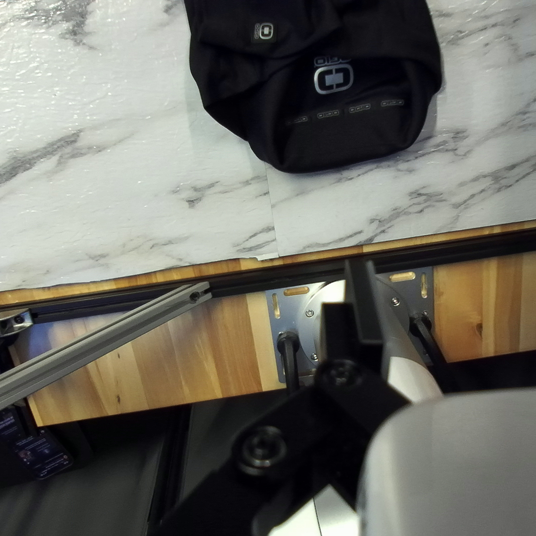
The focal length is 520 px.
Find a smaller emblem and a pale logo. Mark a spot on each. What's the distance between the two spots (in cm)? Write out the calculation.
Smaller emblem: at (263, 31), depth ~ 44.0 cm
Pale logo: at (333, 77), depth ~ 48.0 cm
Difference in the image plane ~ 6.6 cm
Depth difference = 48.0 - 44.0 = 4.0 cm
Straight-line distance = sqrt(difference in the image plane**2 + depth difference**2) = sqrt(6.6**2 + 4.0**2) = 7.7 cm
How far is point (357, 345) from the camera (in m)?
0.108
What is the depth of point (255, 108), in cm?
46.8
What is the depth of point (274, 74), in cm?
45.4
